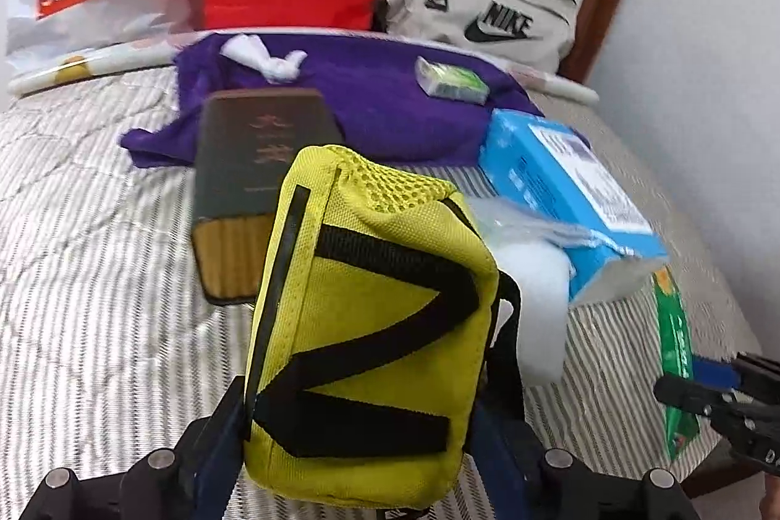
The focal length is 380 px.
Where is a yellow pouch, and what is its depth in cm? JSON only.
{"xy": [377, 293], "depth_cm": 9.2}
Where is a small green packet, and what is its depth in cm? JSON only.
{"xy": [669, 306], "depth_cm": 16.1}
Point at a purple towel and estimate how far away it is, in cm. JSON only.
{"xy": [366, 81], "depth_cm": 37.0}
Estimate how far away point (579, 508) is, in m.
0.056
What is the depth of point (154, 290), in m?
0.187
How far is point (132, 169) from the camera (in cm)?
24.1
